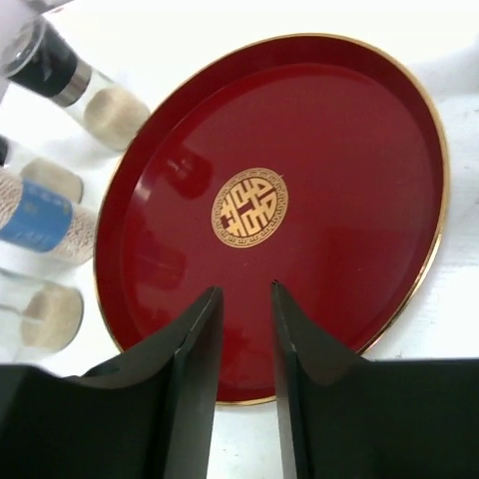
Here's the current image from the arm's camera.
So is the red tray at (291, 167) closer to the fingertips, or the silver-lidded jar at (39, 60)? The red tray
